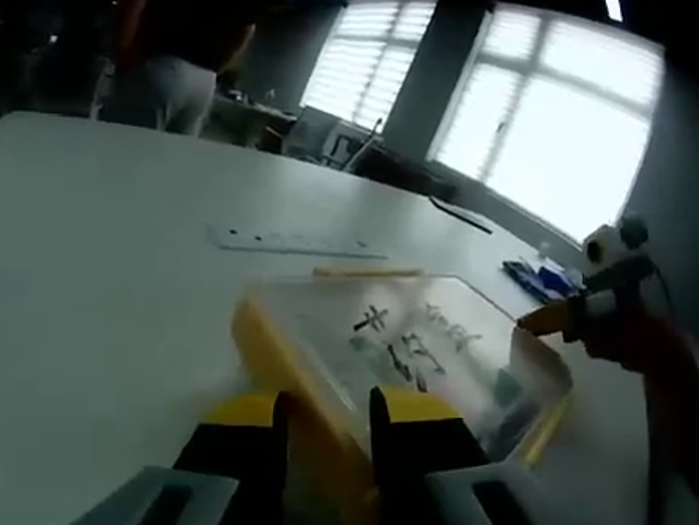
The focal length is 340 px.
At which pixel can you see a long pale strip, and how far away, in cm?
[295,243], 47.8 cm

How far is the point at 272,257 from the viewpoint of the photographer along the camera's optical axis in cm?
41.2

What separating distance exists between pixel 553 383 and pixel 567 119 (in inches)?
97.28

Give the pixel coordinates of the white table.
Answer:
(43, 279)

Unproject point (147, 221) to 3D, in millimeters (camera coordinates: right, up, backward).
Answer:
(-245, 46, -350)

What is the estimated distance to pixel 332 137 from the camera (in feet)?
9.63

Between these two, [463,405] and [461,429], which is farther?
[463,405]

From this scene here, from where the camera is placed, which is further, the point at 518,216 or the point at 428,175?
the point at 428,175

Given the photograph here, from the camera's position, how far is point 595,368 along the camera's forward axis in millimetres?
512

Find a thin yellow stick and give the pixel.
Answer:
(366,271)

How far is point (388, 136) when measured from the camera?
3.11m

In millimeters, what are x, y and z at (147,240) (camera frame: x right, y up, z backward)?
(-222, 21, -318)

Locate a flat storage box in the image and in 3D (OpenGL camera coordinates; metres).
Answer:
(390, 350), at (0.021, -0.044, -0.162)

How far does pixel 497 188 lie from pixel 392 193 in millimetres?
1513

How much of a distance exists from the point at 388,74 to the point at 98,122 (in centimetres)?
316.1

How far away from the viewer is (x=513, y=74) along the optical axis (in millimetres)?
2140

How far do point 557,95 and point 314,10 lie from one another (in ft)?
12.95

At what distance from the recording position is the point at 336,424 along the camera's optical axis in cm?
10.5

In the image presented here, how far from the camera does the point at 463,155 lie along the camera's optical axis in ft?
8.38

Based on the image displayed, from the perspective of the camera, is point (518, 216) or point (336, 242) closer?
point (336, 242)

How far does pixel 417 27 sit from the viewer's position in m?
2.79
